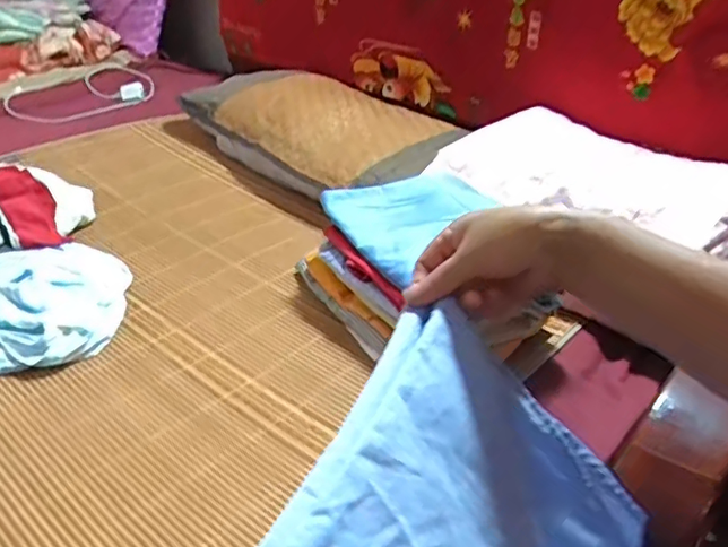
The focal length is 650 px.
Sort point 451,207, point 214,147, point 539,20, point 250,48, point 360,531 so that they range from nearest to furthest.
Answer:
1. point 360,531
2. point 451,207
3. point 539,20
4. point 214,147
5. point 250,48

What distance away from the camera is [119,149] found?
1203mm

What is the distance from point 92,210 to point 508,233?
0.76 metres

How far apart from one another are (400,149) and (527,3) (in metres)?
0.32

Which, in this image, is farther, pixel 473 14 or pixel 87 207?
pixel 473 14

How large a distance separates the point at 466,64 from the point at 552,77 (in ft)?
0.53

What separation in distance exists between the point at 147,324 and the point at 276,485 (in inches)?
12.37

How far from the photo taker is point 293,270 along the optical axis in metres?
0.89

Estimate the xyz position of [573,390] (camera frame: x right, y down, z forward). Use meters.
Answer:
(0.229, 0.128, 0.708)

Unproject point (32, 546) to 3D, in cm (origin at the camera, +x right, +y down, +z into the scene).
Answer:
(-26.3, 21.7, 51.3)

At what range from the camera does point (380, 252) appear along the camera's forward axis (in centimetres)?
73.8

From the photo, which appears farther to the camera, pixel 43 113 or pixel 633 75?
pixel 43 113

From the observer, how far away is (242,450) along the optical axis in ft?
2.01

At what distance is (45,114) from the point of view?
1.37 meters

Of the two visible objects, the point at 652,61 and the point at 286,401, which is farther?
the point at 652,61

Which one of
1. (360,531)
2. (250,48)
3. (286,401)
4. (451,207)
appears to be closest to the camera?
(360,531)

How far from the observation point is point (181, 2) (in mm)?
1725

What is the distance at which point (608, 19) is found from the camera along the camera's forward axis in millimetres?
993

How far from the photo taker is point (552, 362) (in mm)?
718

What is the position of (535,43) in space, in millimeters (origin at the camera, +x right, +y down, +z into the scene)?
(287, -386, 1085)

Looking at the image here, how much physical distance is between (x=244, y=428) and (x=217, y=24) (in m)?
1.34

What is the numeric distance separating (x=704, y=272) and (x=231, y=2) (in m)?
1.41

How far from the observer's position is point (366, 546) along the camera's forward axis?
346 millimetres
